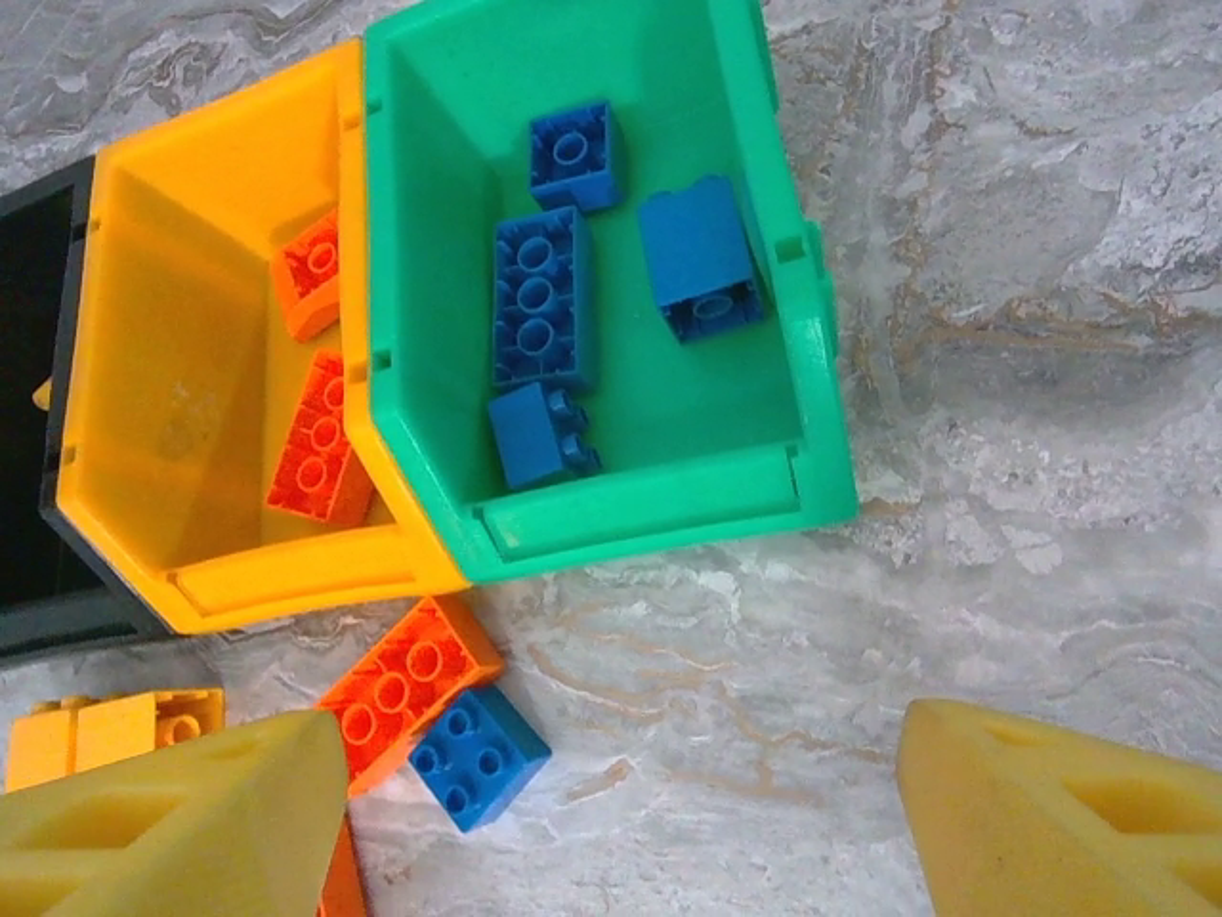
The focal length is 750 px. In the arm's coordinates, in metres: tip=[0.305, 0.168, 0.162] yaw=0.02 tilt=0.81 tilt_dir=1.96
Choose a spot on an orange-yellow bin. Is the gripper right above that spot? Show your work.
Orange-yellow bin: at (191, 402)
Spot straight below the gripper: (798, 709)
Error right in the image: about -0.211 m
Error up in the image: about 0.115 m
Image right, in the arm's axes = (cos(yaw), sin(yaw)) = (cos(0.02), sin(0.02)) = (1.000, 0.020)
Image up, in the arm's axes = (-sin(yaw), cos(yaw)) = (-0.020, 1.000)
Move = error right * image right + error up * image up = -0.211 * (1.000, 0.020) + 0.115 * (-0.020, 1.000) = (-0.213, 0.111) m
Target = tip + move = (0.305, 0.168) + (-0.213, 0.111) = (0.092, 0.279) m
Length of the move = sqrt((-0.213)^2 + 0.111^2) = 0.240 m
Lined up (within 0.02 m)? 0.240 >= 0.02, so no
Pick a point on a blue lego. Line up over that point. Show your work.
Blue lego: at (480, 757)
Spot straight below the gripper: (798, 709)
Error right in the image: about -0.094 m
Error up in the image: about -0.012 m
Image right, in the arm's axes = (cos(yaw), sin(yaw)) = (cos(0.02), sin(0.02)) = (1.000, 0.020)
Image up, in the arm's axes = (-sin(yaw), cos(yaw)) = (-0.020, 1.000)
Move = error right * image right + error up * image up = -0.094 * (1.000, 0.020) + (-0.012) * (-0.020, 1.000) = (-0.094, -0.014) m
Target = tip + move = (0.305, 0.168) + (-0.094, -0.014) = (0.211, 0.154) m
Length of the move = sqrt((-0.094)^2 + (-0.014)^2) = 0.095 m
Lined up before the move (within 0.02 m)? 0.095 >= 0.02, so no
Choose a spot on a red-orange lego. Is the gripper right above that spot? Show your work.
Red-orange lego: at (405, 681)
Spot straight below the gripper: (798, 709)
Error right in the image: about -0.124 m
Error up in the image: about 0.011 m
Image right, in the arm's axes = (cos(yaw), sin(yaw)) = (cos(0.02), sin(0.02)) = (1.000, 0.020)
Image up, in the arm's axes = (-sin(yaw), cos(yaw)) = (-0.020, 1.000)
Move = error right * image right + error up * image up = -0.124 * (1.000, 0.020) + 0.011 * (-0.020, 1.000) = (-0.124, 0.009) m
Target = tip + move = (0.305, 0.168) + (-0.124, 0.009) = (0.181, 0.177) m
Length of the move = sqrt((-0.124)^2 + 0.009^2) = 0.124 m
Lined up (within 0.02 m)? 0.124 >= 0.02, so no
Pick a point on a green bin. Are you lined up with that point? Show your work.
Green bin: at (592, 287)
Spot straight below the gripper: (798, 709)
Error right in the image: about -0.058 m
Error up in the image: about 0.147 m
Image right, in the arm's axes = (cos(yaw), sin(yaw)) = (cos(0.02), sin(0.02)) = (1.000, 0.020)
Image up, in the arm's axes = (-sin(yaw), cos(yaw)) = (-0.020, 1.000)
Move = error right * image right + error up * image up = -0.058 * (1.000, 0.020) + 0.147 * (-0.020, 1.000) = (-0.061, 0.146) m
Target = tip + move = (0.305, 0.168) + (-0.061, 0.146) = (0.244, 0.314) m
Length of the move = sqrt((-0.061)^2 + 0.146^2) = 0.158 m
Lined up (within 0.02 m)? 0.158 >= 0.02, so no
